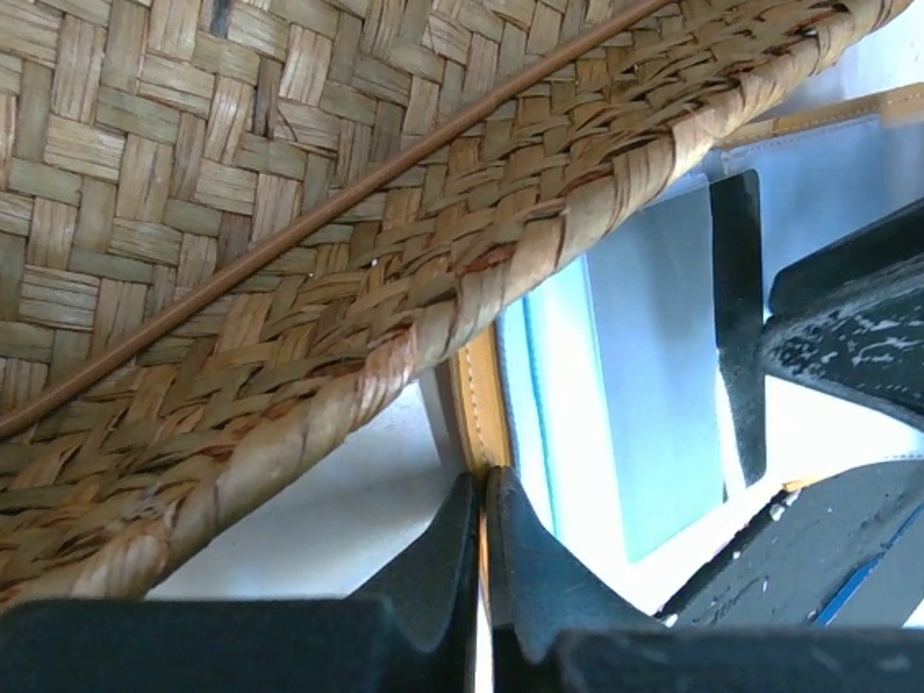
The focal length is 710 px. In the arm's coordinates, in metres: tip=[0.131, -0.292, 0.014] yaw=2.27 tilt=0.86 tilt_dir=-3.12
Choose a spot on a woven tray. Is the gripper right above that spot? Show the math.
Woven tray: pixel (53, 154)
Spot straight below the gripper: (482, 483)
Gap right in the image ~ -0.071 m
Gap up in the image ~ 0.063 m
Image right, in the arm's axes = (cos(yaw), sin(yaw)) = (cos(2.27), sin(2.27)) = (-0.644, 0.765)
Image up, in the arm's axes = (-sin(yaw), cos(yaw)) = (-0.765, -0.644)
Move = gap right * image right + gap up * image up = -0.071 * (-0.644, 0.765) + 0.063 * (-0.765, -0.644) = (-0.002, -0.095) m
Target = tip + move = (0.131, -0.292) + (-0.002, -0.095) = (0.129, -0.387) m
Length of the move = sqrt((-0.002)**2 + (-0.095)**2) = 0.095 m
Lined up (within 0.02 m)? 0.095 >= 0.02, so no
